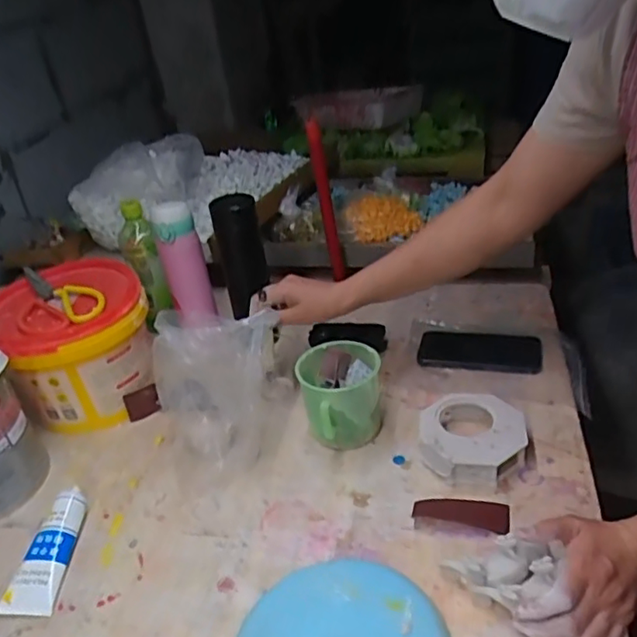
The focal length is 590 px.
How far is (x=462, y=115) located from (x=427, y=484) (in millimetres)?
1401

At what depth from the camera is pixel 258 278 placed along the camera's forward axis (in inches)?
35.24

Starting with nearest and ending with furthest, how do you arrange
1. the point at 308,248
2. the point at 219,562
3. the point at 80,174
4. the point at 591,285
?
the point at 219,562 < the point at 308,248 < the point at 591,285 < the point at 80,174

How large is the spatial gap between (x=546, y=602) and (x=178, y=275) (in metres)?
0.680

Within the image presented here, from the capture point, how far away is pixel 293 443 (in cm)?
74.5

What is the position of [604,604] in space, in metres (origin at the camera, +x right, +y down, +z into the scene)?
(0.238, 0.238, 0.470)

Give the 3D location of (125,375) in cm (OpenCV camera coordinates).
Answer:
(-26.1, 7.9, 80.0)

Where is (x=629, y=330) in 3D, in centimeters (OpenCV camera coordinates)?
(73.8, 2.9, 139.3)

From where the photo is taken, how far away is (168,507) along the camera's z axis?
2.188 feet

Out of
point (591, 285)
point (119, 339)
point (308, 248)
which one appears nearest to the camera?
point (119, 339)

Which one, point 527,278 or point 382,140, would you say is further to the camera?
point 382,140

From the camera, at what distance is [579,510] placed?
596 mm

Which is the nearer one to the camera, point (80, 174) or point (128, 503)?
point (128, 503)

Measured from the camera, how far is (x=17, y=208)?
1.590m

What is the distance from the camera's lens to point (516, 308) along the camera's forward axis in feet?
3.100

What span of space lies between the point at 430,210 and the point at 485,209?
1.939 ft

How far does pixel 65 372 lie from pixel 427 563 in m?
0.493

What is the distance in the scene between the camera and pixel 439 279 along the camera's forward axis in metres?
0.800

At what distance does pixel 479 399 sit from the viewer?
71.4 cm

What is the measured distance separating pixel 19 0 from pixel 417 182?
1.192m

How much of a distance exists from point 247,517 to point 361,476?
137 mm

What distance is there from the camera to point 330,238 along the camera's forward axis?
1.184 metres

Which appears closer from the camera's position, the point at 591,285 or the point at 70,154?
the point at 591,285
